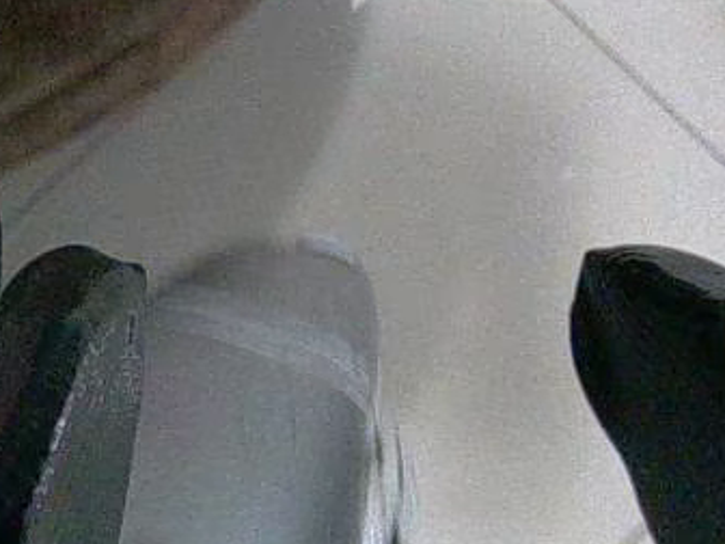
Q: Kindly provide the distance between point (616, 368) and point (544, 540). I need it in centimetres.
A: 67.0 cm
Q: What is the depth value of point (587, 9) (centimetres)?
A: 76.9 cm
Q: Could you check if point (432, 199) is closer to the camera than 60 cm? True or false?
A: false
